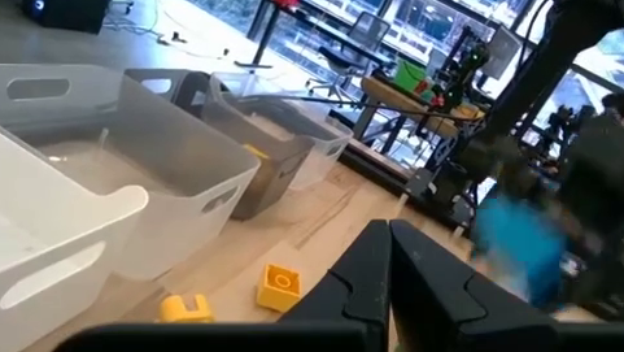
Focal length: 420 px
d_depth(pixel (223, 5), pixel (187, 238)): 4.427 m
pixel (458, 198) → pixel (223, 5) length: 4.658 m
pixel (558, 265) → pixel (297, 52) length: 4.338 m
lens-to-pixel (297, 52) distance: 4.397 m
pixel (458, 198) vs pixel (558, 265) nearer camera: Pixel (558, 265)
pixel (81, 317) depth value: 0.281 m
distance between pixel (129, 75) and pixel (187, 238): 0.213 m
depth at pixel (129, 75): 0.457 m
